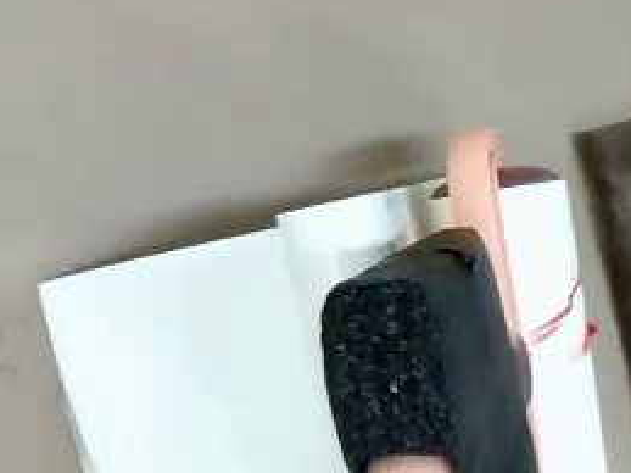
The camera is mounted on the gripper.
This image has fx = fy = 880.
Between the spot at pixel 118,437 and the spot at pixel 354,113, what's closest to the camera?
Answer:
spot at pixel 118,437
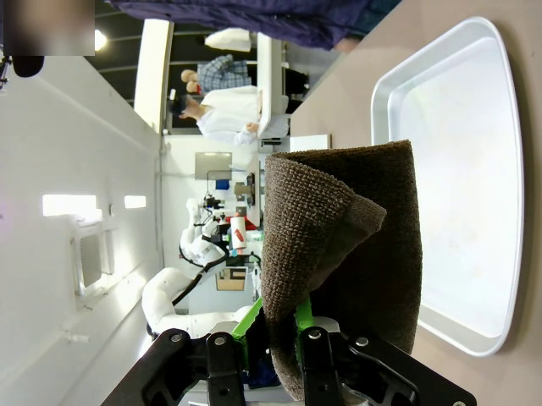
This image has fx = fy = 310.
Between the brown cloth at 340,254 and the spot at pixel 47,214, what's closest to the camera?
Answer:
brown cloth at 340,254
